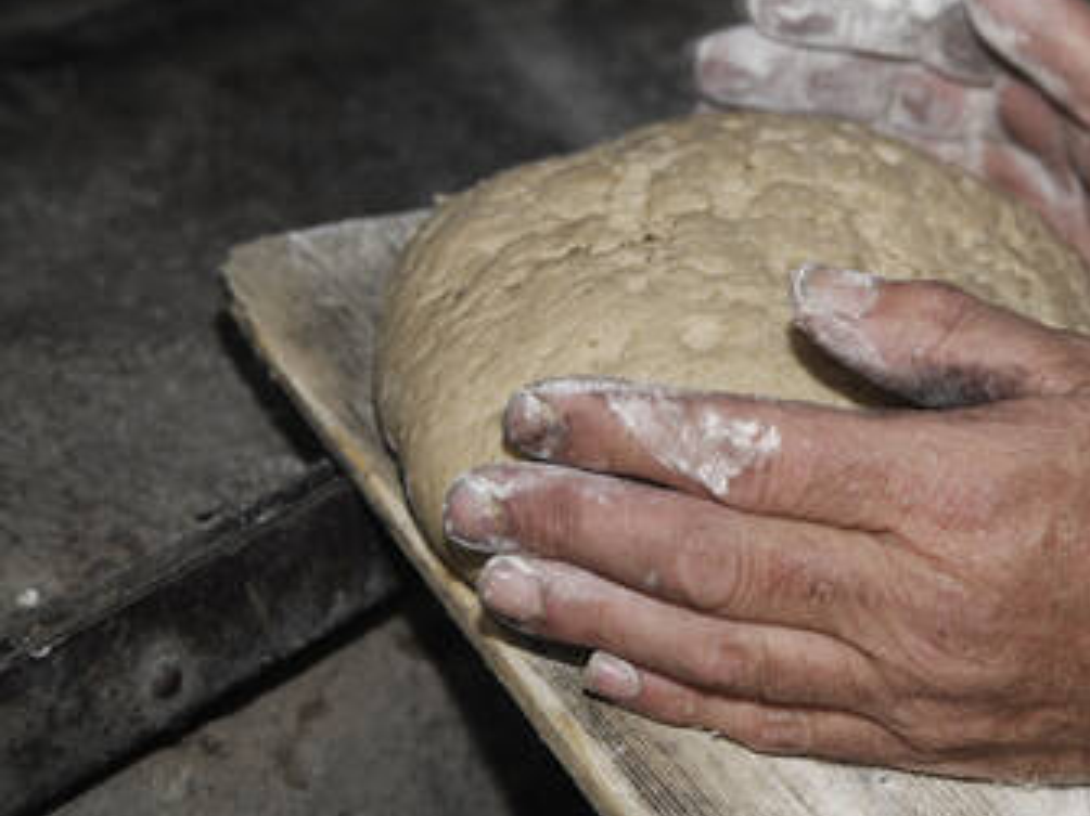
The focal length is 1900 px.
(1) Tell me the distance from the viewpoint to the bread dough at (681,271). I need it in millimeters.
Solution: ~526 mm
